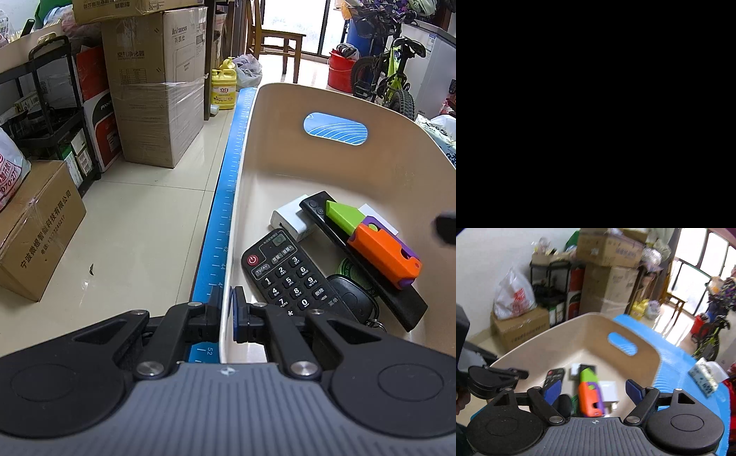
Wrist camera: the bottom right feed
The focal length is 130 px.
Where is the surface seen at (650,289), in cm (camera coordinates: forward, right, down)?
(156.5, 77.6, -87.9)

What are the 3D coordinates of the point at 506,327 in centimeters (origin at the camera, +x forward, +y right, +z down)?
(70.3, -57.9, -15.8)

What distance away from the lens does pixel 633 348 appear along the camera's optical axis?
16.87 inches

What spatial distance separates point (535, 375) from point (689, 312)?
10.503ft

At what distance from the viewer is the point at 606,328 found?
1.042 ft

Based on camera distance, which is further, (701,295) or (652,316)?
(701,295)

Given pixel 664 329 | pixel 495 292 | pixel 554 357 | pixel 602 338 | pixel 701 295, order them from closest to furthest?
pixel 554 357 < pixel 602 338 < pixel 495 292 < pixel 664 329 < pixel 701 295

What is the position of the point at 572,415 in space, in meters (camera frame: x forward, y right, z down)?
(0.220, -0.042, 0.118)

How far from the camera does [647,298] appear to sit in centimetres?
166.1

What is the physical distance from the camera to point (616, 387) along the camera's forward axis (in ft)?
1.018

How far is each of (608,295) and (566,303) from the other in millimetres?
373

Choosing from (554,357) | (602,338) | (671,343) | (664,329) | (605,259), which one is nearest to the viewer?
(554,357)

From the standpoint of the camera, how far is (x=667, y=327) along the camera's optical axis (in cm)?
164.3

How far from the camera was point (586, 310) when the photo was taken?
42.27 inches

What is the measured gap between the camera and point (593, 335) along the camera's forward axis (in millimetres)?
342

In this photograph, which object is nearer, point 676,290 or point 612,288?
point 612,288

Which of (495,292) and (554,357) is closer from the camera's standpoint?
(554,357)

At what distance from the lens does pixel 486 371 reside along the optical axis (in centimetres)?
11.7

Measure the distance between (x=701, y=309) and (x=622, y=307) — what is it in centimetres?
233.7

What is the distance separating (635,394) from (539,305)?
106.9 cm

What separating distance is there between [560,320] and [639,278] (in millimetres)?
825

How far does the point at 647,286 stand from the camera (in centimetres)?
138.9

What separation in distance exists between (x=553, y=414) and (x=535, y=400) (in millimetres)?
20
